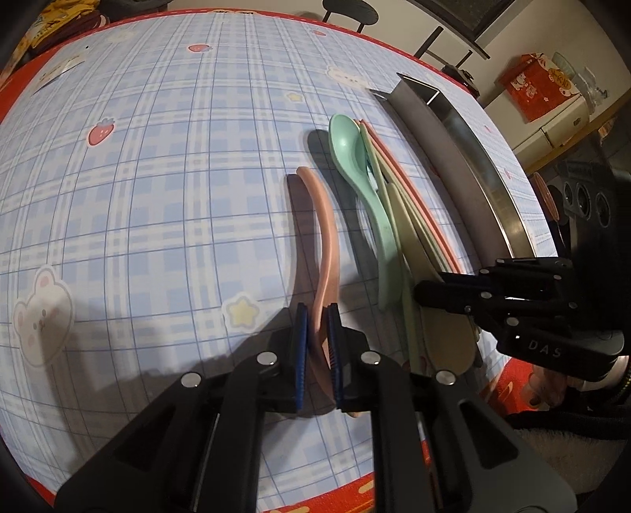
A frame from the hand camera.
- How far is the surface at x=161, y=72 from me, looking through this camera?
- 151 mm
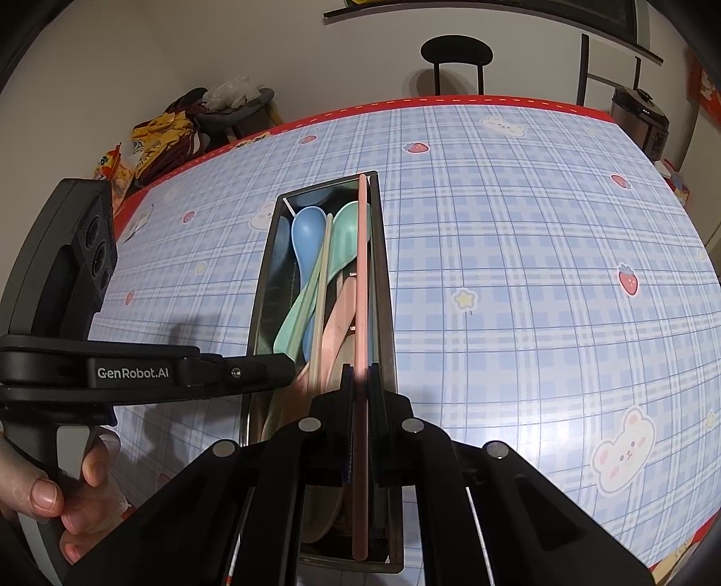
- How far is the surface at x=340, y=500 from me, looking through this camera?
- 129 mm
